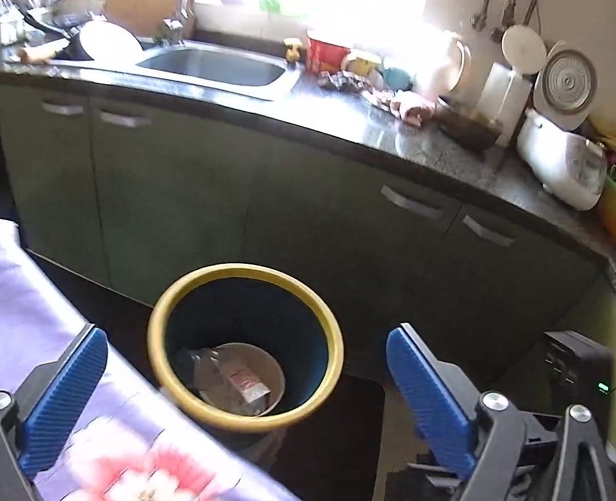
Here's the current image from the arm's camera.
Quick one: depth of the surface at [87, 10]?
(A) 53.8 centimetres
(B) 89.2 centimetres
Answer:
(B) 89.2 centimetres
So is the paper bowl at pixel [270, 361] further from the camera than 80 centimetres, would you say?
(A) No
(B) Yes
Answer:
(A) No
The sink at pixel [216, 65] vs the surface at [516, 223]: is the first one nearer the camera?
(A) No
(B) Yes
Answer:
(A) No
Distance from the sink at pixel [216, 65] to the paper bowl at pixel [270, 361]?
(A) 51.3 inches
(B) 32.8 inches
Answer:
(B) 32.8 inches
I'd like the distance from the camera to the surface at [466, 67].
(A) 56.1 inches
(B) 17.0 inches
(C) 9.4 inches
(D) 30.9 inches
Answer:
(D) 30.9 inches
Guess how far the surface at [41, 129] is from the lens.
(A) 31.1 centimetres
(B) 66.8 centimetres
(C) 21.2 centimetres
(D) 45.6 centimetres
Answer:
(B) 66.8 centimetres
